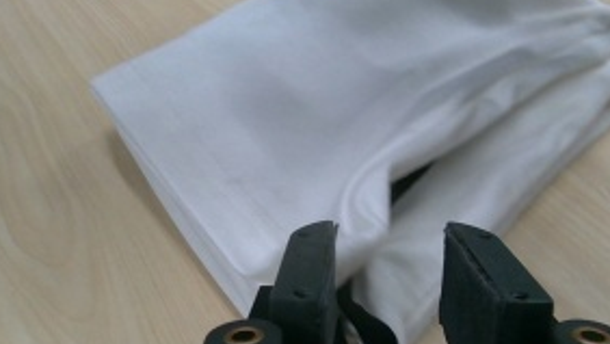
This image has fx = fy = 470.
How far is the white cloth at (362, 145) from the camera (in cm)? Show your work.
Actual span: about 19.1 cm
Opposite edges: (193, 249), (597, 2)
Apparent span = sqrt((597 - 193)^2 + (249 - 2)^2) = 474 px
Distance from the camera = focal length * actual span / apparent span = 470 * 19.1 / 474 = 18.9 cm
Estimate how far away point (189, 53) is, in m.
0.228
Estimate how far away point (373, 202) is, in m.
0.159
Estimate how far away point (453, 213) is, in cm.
16.8
